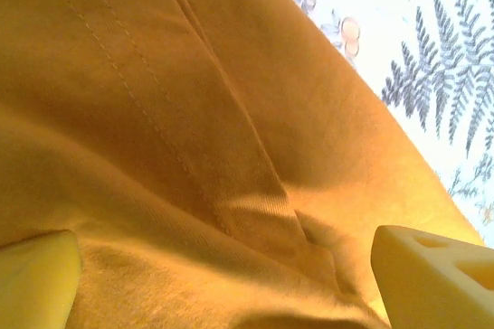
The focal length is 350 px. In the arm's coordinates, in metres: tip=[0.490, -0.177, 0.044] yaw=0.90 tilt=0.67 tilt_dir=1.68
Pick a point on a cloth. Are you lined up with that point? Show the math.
Cloth: at (196, 125)
Going straight down, the gripper lands at: (220, 242)
Error right in the picture ≈ -0.005 m
Error up in the picture ≈ 0.032 m
Picture right, in the arm's axes = (cos(yaw), sin(yaw)) = (cos(0.90), sin(0.90)) = (0.622, 0.783)
Picture up, in the arm's axes = (-sin(yaw), cos(yaw)) = (-0.783, 0.622)
Move = error right × picture right + error up × picture up = -0.005 × (0.622, 0.783) + 0.032 × (-0.783, 0.622) = (-0.028, 0.016) m
Goal = tip + move = (0.490, -0.177) + (-0.028, 0.016) = (0.462, -0.161) m
Length of the move = √((-0.028)² + 0.016²) = 0.032 m
Lined up (within 0.02 m)? 0.032 ≥ 0.02, so no
